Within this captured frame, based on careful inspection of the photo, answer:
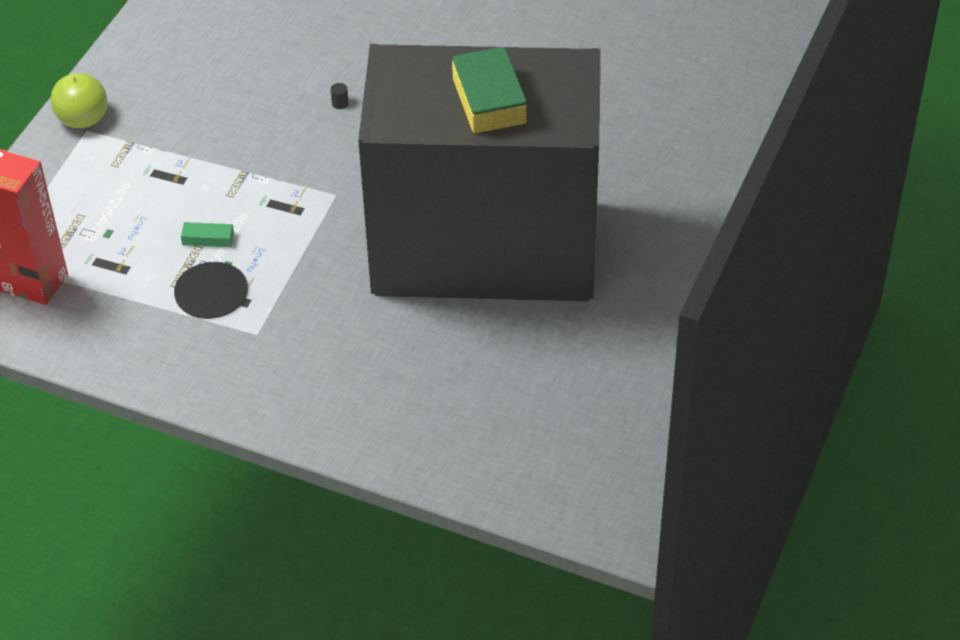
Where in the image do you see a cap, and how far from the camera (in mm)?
(339, 96), 2964 mm

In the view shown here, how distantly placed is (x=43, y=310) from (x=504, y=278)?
60.5 cm

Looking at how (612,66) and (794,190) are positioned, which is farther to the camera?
(612,66)

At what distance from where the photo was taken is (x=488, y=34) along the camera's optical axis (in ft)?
10.114

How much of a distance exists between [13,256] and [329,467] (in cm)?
50.6

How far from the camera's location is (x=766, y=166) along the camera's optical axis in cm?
219.5

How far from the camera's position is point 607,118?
9.722ft

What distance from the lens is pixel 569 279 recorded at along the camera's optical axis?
2.709 metres

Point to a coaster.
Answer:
[211,290]

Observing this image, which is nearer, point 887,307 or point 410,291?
point 410,291

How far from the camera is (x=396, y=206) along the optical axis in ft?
8.596

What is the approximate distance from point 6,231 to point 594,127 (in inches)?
29.83

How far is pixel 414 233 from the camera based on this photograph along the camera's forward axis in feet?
8.715

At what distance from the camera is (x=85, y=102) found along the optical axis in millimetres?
2915

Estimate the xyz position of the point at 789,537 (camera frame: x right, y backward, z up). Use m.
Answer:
(0.511, -3.461, -0.359)

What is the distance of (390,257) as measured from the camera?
8.834 ft

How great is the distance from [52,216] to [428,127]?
1.695ft

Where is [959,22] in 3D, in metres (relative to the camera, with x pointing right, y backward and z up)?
(0.980, -4.283, 0.608)

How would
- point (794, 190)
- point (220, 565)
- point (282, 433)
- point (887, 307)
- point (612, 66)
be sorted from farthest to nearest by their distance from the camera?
point (887, 307) > point (220, 565) > point (612, 66) > point (282, 433) > point (794, 190)
